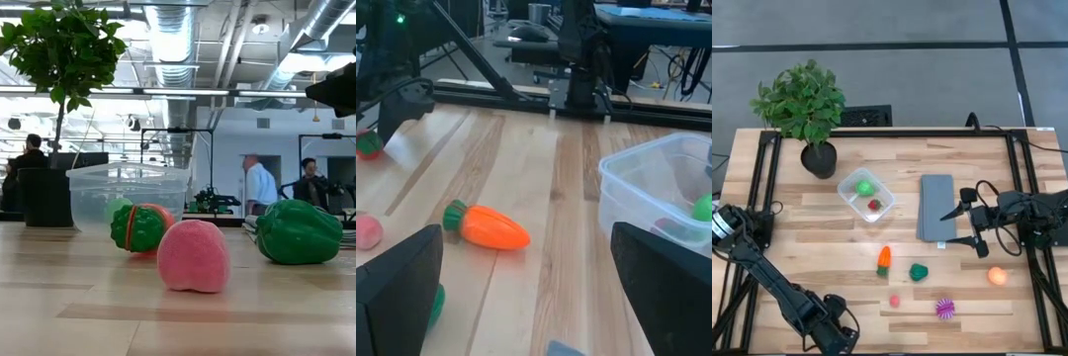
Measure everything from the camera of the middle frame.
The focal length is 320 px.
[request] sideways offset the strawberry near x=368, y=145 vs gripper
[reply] It's 196 millimeters left.
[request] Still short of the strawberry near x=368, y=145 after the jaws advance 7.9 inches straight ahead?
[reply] Yes
